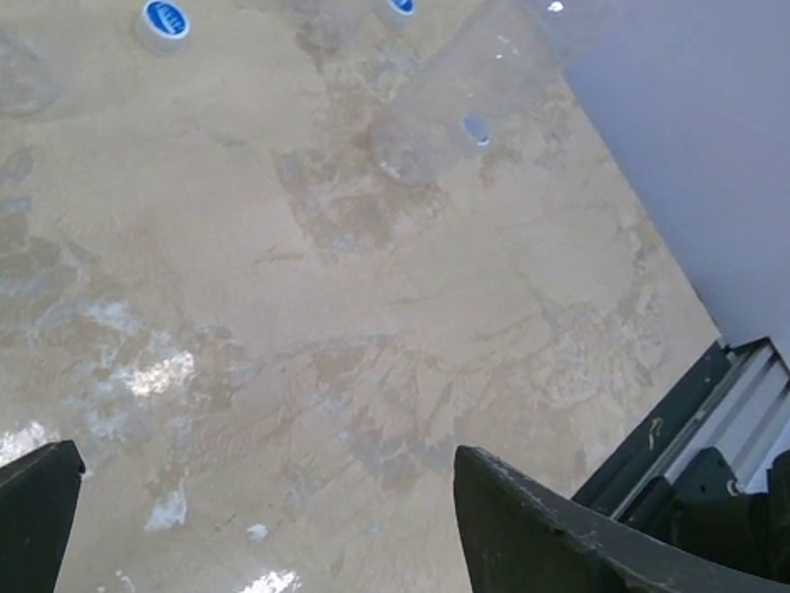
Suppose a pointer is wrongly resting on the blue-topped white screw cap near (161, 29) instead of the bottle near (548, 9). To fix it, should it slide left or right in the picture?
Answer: Right.
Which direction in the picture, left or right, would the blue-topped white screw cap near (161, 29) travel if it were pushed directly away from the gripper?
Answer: Left.
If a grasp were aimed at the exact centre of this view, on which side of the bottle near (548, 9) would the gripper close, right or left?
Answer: Left.
